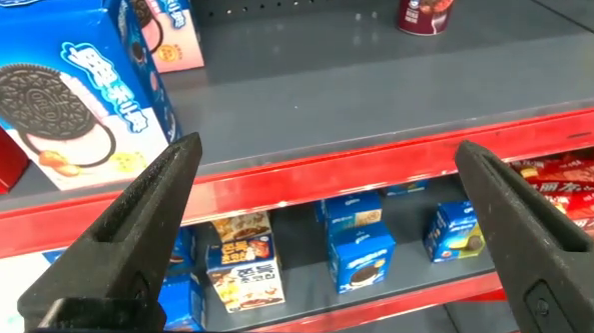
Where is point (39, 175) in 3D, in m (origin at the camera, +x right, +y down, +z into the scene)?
(-0.217, 0.008, 0.276)

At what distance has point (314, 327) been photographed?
59.8 cm

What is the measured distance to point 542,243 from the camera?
0.079 m

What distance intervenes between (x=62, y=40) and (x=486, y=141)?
0.334 metres

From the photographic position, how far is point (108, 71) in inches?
8.19

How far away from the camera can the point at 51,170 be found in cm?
24.9

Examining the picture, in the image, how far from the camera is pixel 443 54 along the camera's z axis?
37.0 cm

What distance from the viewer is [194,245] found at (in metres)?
0.644

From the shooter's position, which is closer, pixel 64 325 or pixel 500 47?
pixel 64 325

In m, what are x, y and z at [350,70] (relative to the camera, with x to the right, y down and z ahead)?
(0.058, -0.105, 0.358)

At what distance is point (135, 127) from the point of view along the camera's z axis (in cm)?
23.9

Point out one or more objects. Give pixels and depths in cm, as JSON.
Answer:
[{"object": "blue cookie box", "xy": [75, 89], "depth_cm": 21.1}]

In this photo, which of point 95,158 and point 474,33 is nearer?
point 95,158

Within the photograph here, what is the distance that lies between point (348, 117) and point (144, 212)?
0.789 ft

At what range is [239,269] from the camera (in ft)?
1.608

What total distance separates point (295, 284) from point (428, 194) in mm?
345

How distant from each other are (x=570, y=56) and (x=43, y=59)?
0.485m

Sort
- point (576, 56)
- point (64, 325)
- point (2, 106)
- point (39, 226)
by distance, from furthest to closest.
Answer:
point (576, 56) > point (39, 226) > point (2, 106) > point (64, 325)
